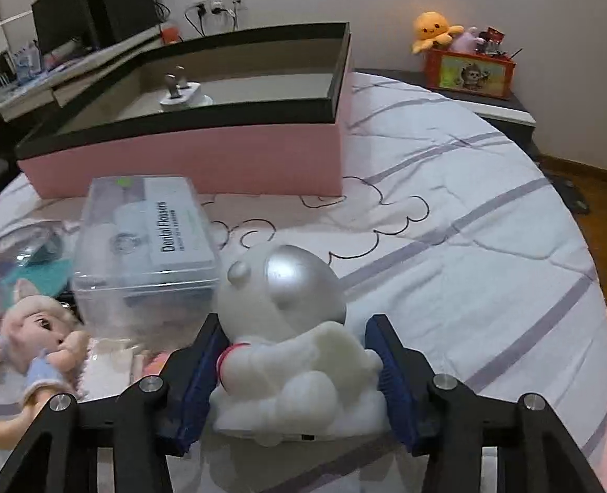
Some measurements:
**Locate a white plug with one point. (Use "can't see it" if it's out of view.)**
<184, 93>

**From where the camera stands, is pixel <248, 294> or pixel <314, 342> closer?**
pixel <314, 342>

**The plush doll at <35, 339> is how far from the camera, in inches? (Use "can't see it" if it's out of view.)**
3.5 inches

**distance from the white astronaut figurine at <296, 344> to pixel <547, 126>, in inches? (Use "can't see it" if it's out of view.)**
65.1 inches

**Estimate depth: pixel <416, 300>. [inches]**
4.9 inches

